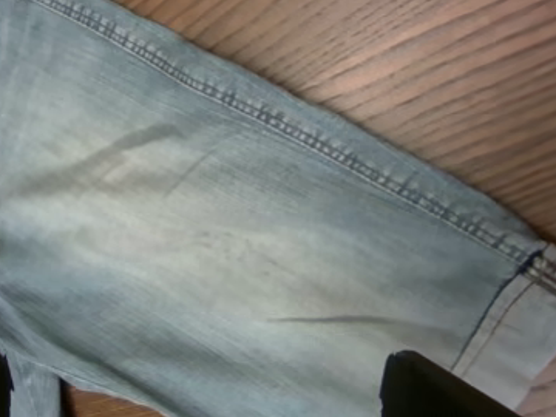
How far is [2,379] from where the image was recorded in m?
0.087

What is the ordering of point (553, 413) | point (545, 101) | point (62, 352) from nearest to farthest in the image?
1. point (545, 101)
2. point (553, 413)
3. point (62, 352)

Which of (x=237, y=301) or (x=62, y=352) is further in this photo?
(x=62, y=352)

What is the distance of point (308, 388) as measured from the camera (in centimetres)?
30.6

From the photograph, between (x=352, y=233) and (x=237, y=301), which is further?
(x=237, y=301)

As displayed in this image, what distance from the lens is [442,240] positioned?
0.272 metres

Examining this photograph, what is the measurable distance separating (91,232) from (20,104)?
105mm

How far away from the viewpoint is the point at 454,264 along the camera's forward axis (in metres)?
0.273

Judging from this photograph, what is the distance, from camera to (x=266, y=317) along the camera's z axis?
1.002 ft

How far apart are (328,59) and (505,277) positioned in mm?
140

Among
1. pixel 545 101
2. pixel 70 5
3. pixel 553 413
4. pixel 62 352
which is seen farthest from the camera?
pixel 62 352

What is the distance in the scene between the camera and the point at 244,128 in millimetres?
288

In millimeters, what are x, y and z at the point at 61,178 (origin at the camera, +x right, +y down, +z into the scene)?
(-150, -21, 328)

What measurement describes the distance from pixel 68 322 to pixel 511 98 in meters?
0.307

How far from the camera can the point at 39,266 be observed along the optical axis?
34.6 centimetres

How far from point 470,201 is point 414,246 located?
35mm

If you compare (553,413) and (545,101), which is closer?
(545,101)

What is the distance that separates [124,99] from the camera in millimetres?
305

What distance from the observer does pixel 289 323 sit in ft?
0.992

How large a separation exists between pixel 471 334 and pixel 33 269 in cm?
28.7

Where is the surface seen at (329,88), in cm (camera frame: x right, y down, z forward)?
(2.6, -6.4, 27.3)

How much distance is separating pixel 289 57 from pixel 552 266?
0.539 feet

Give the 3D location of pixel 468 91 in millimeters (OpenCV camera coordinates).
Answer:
(90, -56, 257)
